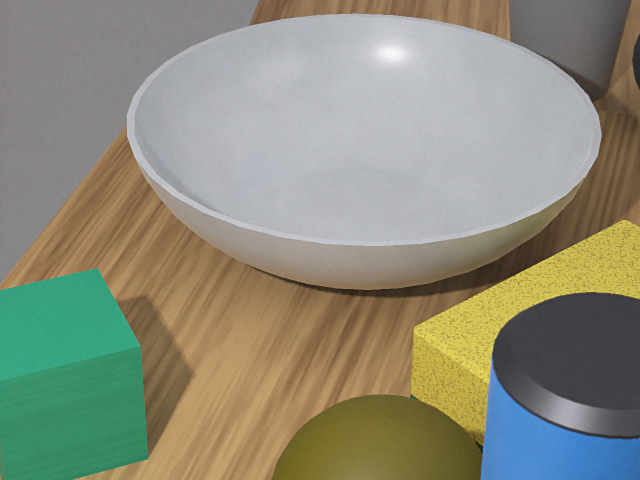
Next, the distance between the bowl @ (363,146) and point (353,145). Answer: 4 millimeters.
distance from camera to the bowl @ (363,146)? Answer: 692 millimeters.
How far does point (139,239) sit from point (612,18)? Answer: 245 millimeters.
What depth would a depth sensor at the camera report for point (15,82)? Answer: 2090 millimeters.
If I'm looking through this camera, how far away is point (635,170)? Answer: 689 millimeters.
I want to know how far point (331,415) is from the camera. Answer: 448 millimeters.
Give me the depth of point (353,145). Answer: 693 millimeters.
